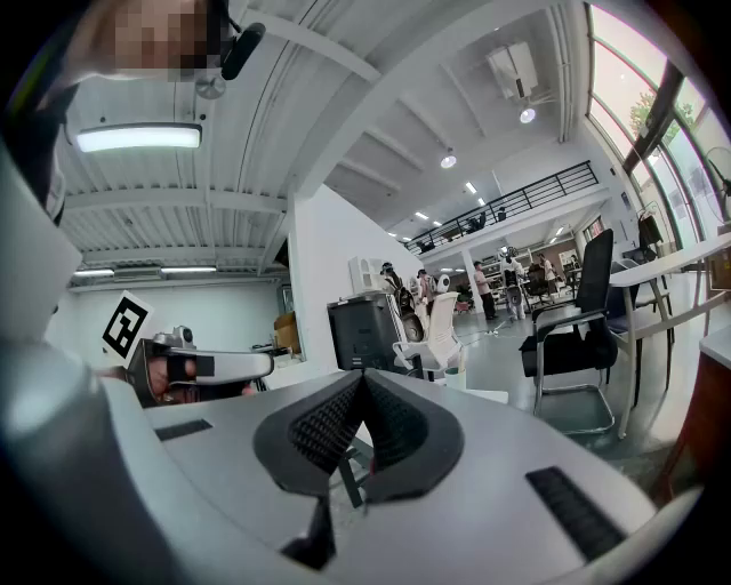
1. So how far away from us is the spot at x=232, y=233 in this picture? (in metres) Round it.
Estimated at 2.6 m.
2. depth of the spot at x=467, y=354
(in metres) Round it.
It's 2.1 m away.
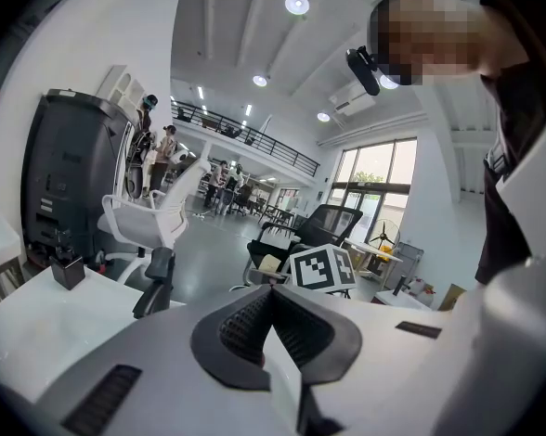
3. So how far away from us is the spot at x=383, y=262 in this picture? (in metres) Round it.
Estimated at 2.8 m.
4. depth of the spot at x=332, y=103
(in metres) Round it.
It's 4.2 m away.
